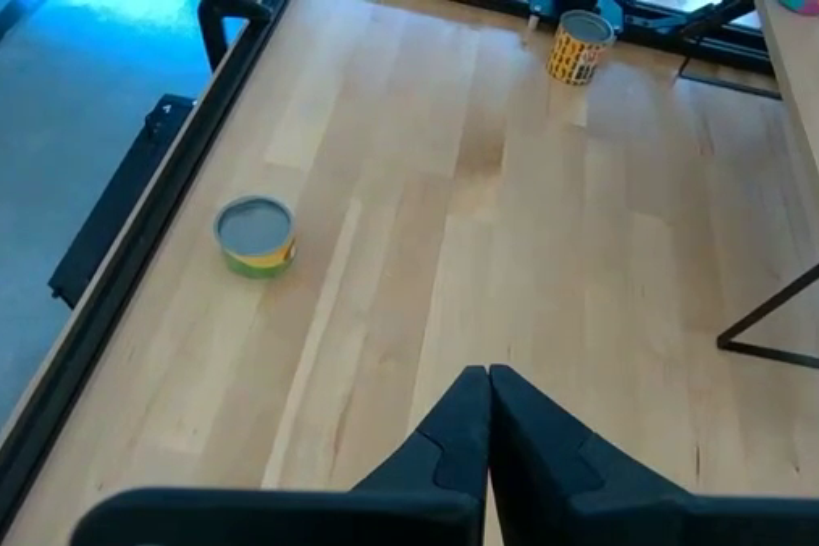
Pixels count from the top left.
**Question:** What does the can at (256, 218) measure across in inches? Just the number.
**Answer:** 2.4

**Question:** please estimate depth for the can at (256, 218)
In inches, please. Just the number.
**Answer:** 17.6

